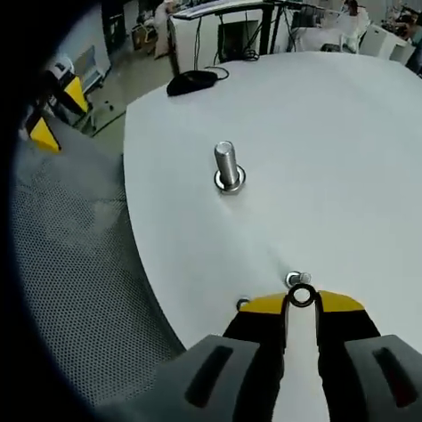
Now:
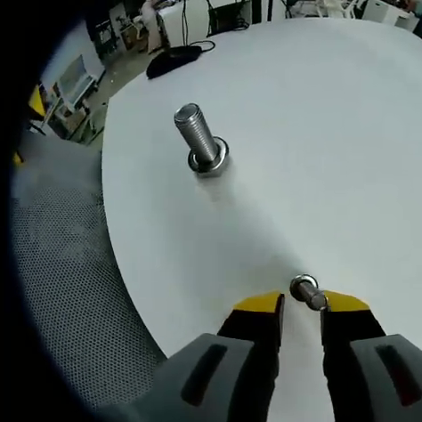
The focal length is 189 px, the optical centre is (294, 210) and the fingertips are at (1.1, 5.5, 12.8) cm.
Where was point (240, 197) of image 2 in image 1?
[252, 212]
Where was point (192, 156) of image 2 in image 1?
[217, 176]
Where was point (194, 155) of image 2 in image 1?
[218, 176]
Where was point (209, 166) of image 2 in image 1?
[230, 187]
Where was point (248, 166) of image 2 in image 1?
[259, 186]
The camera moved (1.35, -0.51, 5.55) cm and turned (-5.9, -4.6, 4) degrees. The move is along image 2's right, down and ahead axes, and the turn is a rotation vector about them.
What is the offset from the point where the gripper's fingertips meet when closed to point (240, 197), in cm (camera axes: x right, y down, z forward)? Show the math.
In image 1: (252, 212)
Lens distortion: small
Corrected for the turn = (252, 212) rotated by (5.9, 4.6, -4) degrees = (267, 195)
Shift in x = 267 - 240 = 27 px
Pixels from centre = 267 - 294 = -27 px
Depth = (focal length * move right - pixels from centre * move ahead) / shift = (189 * 1.35 - (-27) * 5.55) / 27 = (255.15 - (-149.85)) / 27 = 405 / 27 = 15.0 cm
Right of the camera = (x - centre x) * depth / focal length = (240 - 294) * 15.0 / 189 = -4.3 cm
Down from the camera = (y - centre y) * depth / focal length = (197 - 210) * 15.0 / 189 = -1.0 cm
Offset = (right, down, depth) - fingertips = (-4.3, -1.0, 15.0) - (1.1, 5.5, 12.8) = (-5.4, -6.5, 2.2) cm
Is that point where the fingertips would close? no
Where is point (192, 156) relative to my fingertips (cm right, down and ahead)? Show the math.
In image 1: (217, 176)
Lens distortion: too large to triangulate
Depth by eye: about 13.7 cm
Right of the camera: about -8.5 cm
Down from the camera: about -4.6 cm
Offset = (right, down, depth) - fingertips = (-8.5, -4.6, 13.7) - (1.1, 5.5, 12.8) = (-9.6, -10.1, 0.9) cm
Is that point where the fingertips would close? no
